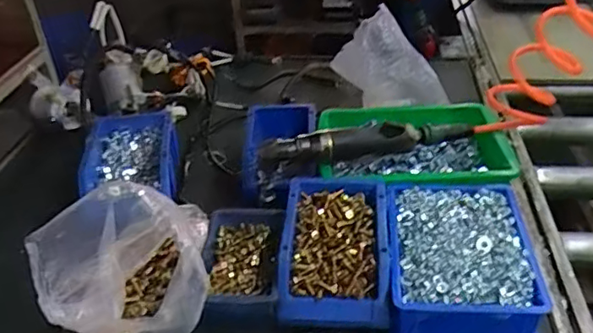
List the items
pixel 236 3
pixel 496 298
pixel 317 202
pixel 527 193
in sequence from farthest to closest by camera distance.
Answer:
1. pixel 236 3
2. pixel 527 193
3. pixel 317 202
4. pixel 496 298

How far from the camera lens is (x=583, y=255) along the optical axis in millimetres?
721

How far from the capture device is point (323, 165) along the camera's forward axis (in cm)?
72.1

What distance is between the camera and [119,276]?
60.7 centimetres

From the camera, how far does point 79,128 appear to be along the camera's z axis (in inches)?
35.86

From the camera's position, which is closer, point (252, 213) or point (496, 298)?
point (496, 298)

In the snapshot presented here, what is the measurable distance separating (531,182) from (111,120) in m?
0.614

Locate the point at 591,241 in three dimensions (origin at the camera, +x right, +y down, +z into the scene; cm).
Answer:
(37.8, 9.6, 72.1)

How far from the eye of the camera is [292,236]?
62.2 cm

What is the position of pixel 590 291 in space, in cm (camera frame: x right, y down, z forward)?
(58.4, 24.8, 112.2)

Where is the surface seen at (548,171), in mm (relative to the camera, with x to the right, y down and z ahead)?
(381, 7, 853)

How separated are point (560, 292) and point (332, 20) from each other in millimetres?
2091

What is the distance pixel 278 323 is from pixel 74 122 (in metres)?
0.529

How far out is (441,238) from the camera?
603mm

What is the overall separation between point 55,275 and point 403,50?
1.787 ft

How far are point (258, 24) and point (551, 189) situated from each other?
1.761 metres

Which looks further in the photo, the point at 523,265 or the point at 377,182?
the point at 377,182

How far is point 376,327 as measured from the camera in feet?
1.863

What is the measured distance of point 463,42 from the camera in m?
1.207

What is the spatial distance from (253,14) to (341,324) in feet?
6.357

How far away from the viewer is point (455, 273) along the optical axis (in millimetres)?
561

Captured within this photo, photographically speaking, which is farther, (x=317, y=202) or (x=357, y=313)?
(x=317, y=202)

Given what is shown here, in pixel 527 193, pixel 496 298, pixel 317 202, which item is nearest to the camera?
pixel 496 298
